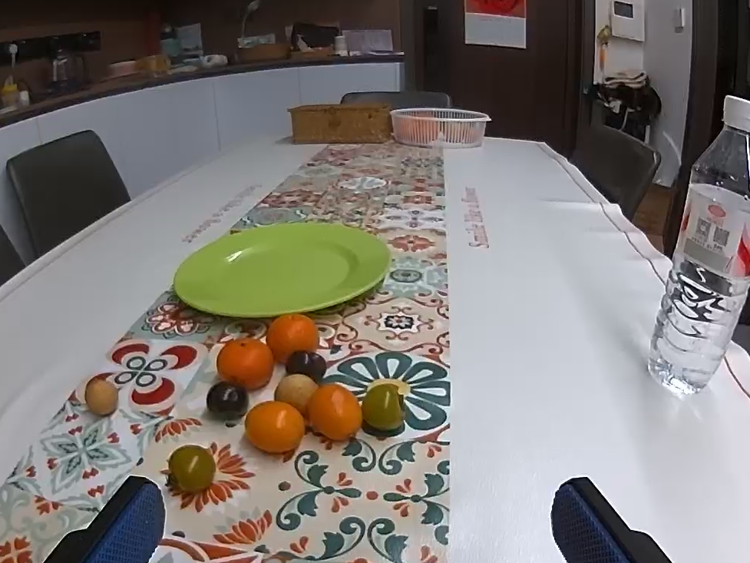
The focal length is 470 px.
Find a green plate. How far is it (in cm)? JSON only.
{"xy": [294, 265], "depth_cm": 49.1}
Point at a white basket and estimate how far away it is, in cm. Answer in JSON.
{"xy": [417, 127], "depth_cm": 108.1}
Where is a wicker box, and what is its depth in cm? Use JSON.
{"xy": [315, 123], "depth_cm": 113.9}
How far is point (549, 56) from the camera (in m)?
2.046
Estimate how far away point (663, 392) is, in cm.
30.8
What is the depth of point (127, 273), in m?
0.519
